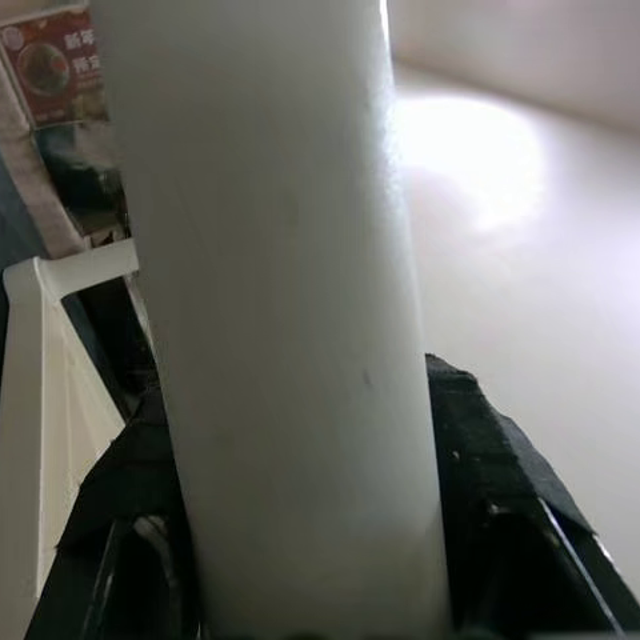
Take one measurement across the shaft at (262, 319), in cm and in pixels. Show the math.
Real size: about 2.9 cm
Edge pixels: (152, 332), (417, 303)
Apparent size = sqrt((417 - 152)^2 + (332 - 303)^2) = 267 px
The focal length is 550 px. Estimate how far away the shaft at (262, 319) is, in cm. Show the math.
Distance = focal length * real size / apparent size = 550 * 2.9 / 267 = 6.0 cm
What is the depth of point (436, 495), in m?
0.061
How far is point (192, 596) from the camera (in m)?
0.061
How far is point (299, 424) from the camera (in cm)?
5.5
